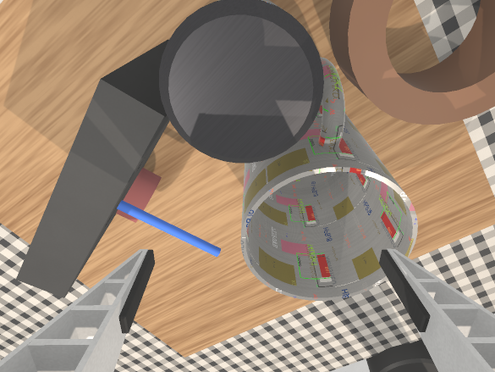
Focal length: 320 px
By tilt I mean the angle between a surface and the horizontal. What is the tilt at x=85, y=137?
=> Approx. 0 deg
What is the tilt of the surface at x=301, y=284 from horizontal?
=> Approx. 90 deg
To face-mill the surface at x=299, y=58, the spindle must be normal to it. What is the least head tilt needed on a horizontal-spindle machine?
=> Approx. 90 deg
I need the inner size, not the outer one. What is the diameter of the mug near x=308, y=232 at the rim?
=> Approx. 80 mm
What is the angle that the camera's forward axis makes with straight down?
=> Approx. 33 deg
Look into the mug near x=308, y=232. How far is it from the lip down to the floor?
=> Approx. 110 mm
